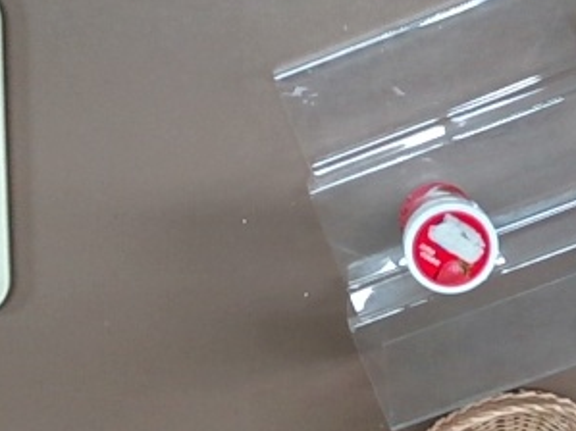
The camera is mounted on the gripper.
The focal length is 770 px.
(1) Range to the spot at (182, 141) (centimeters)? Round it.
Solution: 60 centimetres
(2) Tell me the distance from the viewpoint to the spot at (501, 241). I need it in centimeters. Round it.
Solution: 57 centimetres
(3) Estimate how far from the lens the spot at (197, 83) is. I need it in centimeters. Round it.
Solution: 58 centimetres
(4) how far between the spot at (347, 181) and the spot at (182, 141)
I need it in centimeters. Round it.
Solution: 13 centimetres
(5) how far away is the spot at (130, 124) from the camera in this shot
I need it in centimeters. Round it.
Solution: 60 centimetres
